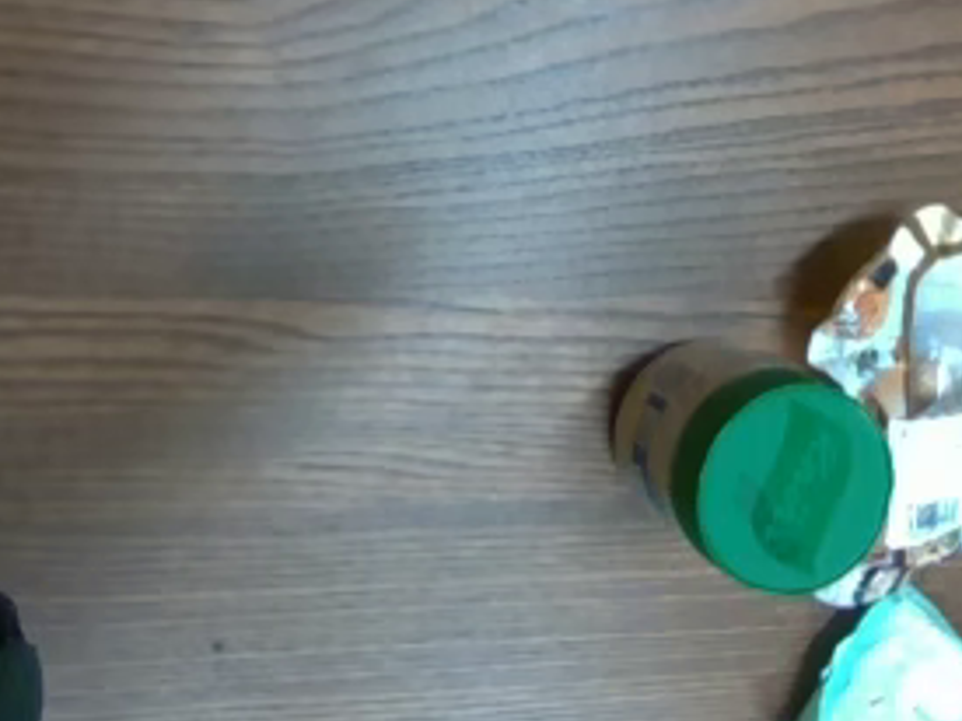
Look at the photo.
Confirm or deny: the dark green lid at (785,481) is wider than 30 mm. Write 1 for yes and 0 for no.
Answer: 1
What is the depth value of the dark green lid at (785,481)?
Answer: around 13 in
